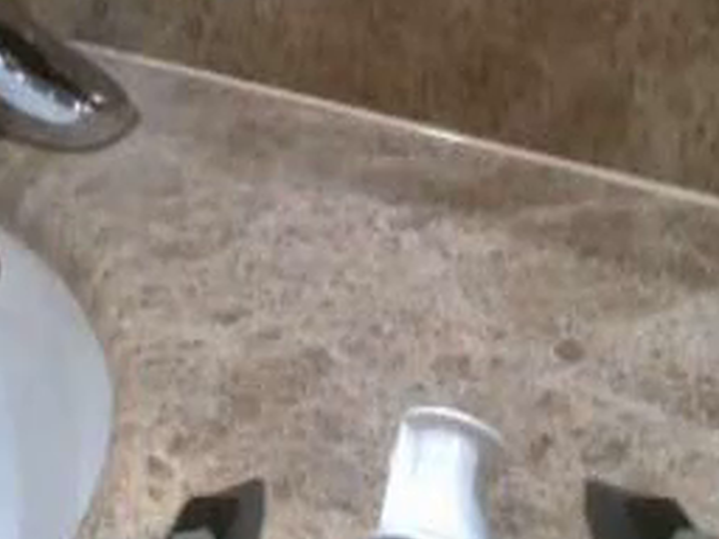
Q: Check whether the distance from the camera to the point at <692, 82> exceeds 20 cm.
A: yes
Q: Camera-to-point at <655, 442> range? Reply in plain English.
A: Close to 26.3 cm.
Q: For this image, determine the depth of the point at <315, 355>. Reply in plain English.
A: That's 30.9 cm.
